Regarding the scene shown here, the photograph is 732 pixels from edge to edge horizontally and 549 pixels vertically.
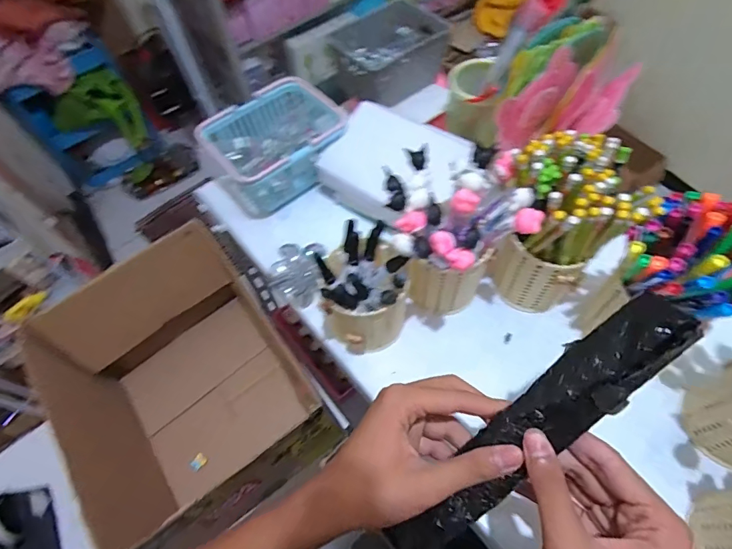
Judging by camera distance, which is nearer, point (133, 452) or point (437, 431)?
point (437, 431)

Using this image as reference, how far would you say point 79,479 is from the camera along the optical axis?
649mm

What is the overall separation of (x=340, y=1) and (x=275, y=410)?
1244 millimetres

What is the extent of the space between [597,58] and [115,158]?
2.152 meters

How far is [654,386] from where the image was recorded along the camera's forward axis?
42.9 centimetres

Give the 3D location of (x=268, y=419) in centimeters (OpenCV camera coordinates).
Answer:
(-19.2, 28.5, 83.7)

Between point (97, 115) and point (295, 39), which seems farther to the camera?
point (97, 115)

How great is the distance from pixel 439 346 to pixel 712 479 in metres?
0.268

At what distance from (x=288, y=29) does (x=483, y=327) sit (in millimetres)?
1211

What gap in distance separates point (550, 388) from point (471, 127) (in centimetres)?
39.1

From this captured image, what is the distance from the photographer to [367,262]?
1.340 feet

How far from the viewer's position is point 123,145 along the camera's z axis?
6.519 feet

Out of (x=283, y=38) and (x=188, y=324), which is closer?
(x=188, y=324)

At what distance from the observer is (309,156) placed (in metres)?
0.525

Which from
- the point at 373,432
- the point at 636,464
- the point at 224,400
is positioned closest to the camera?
the point at 373,432

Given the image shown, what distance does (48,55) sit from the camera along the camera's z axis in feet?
5.302

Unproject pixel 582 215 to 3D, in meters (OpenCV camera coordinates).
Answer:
(0.166, -0.045, 0.326)

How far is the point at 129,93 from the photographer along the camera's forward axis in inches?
75.26

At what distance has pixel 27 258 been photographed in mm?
970

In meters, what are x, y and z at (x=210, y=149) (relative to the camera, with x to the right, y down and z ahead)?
(-0.192, -0.154, 0.528)

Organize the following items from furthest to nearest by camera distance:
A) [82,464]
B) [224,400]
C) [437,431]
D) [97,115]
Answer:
1. [97,115]
2. [224,400]
3. [82,464]
4. [437,431]

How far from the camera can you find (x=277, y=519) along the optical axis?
28.8 cm

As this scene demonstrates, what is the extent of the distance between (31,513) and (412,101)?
2.947 feet
